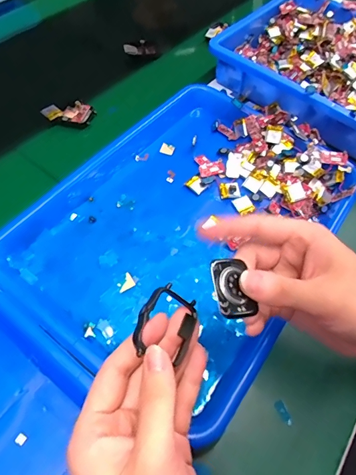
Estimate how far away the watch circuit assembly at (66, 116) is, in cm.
47.4
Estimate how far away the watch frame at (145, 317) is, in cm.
24.4
